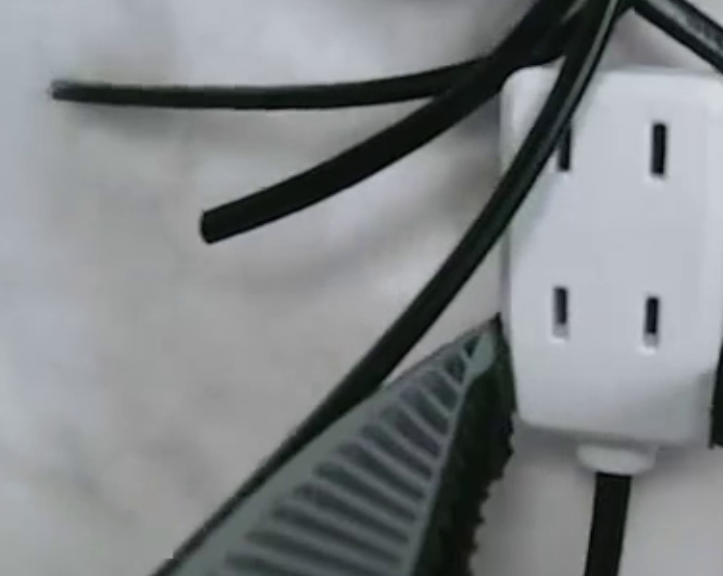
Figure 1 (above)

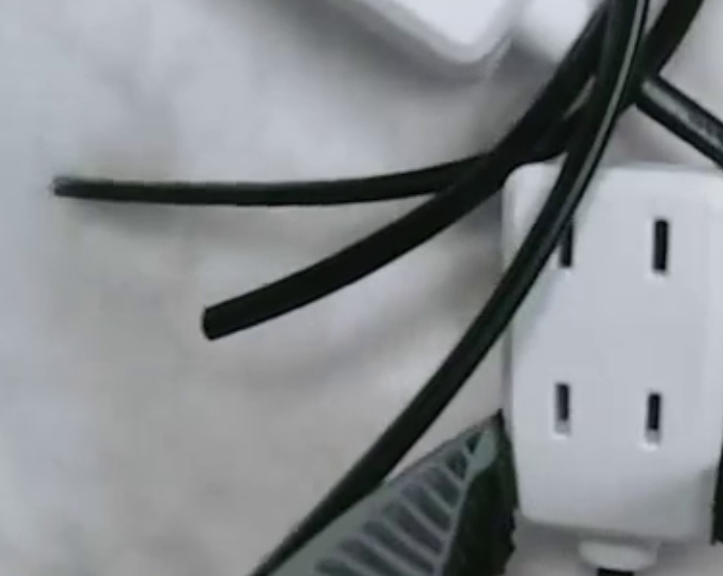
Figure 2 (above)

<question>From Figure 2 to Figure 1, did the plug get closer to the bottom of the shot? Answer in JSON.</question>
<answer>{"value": "no"}</answer>
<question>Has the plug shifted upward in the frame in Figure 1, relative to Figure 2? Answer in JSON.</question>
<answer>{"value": "yes"}</answer>
